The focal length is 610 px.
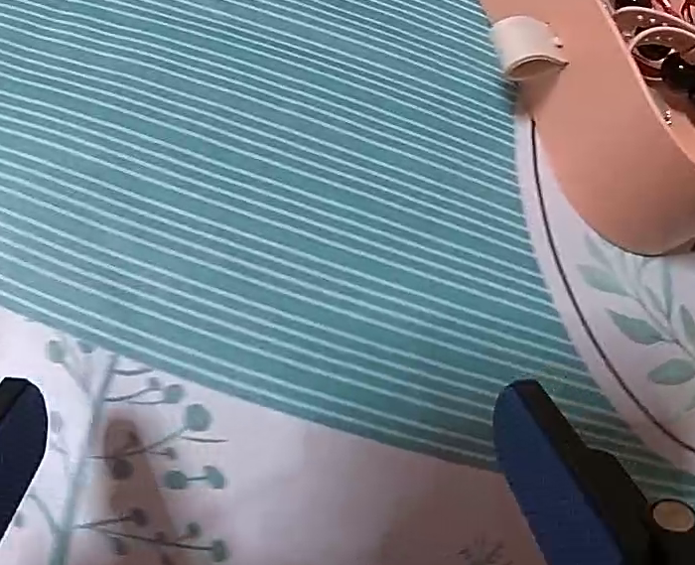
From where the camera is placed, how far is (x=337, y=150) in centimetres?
17.0

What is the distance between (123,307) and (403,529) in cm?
9.0

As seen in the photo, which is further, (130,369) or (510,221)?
(510,221)

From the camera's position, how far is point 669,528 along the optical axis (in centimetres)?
7.6

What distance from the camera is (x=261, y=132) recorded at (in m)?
0.17

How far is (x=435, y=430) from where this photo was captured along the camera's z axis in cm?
15.5

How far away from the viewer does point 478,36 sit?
0.641 feet

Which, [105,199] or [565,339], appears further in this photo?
[565,339]

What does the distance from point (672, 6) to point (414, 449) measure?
221 mm

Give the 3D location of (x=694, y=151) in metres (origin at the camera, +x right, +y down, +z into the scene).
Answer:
(0.134, -0.046, 0.203)

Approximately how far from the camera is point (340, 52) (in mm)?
180

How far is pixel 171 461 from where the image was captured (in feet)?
0.45

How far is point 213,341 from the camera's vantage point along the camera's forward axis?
0.15 m

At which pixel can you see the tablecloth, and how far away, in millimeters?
[118, 106], 157 millimeters

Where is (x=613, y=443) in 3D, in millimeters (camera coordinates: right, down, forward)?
(80, 48, 166)

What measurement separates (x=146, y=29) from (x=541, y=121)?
127 mm

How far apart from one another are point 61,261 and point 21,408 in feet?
0.18
